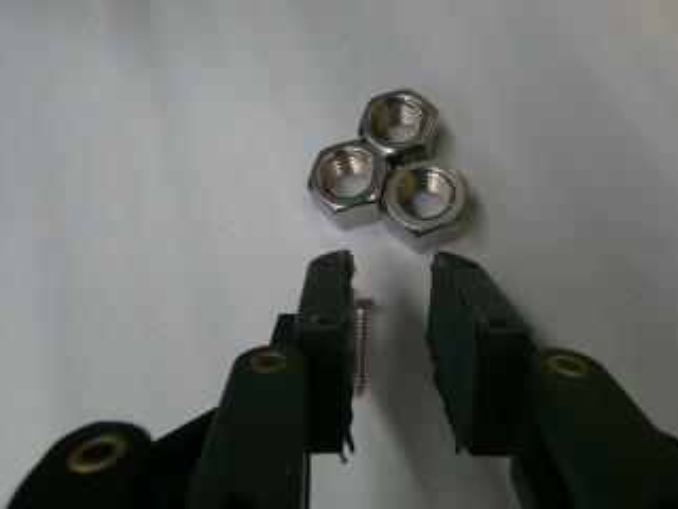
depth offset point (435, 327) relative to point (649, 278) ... -2.2 centimetres
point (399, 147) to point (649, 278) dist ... 7.0 centimetres
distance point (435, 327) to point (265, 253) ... 6.0 centimetres
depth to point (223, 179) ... 14.4 centimetres
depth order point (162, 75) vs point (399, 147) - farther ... point (162, 75)
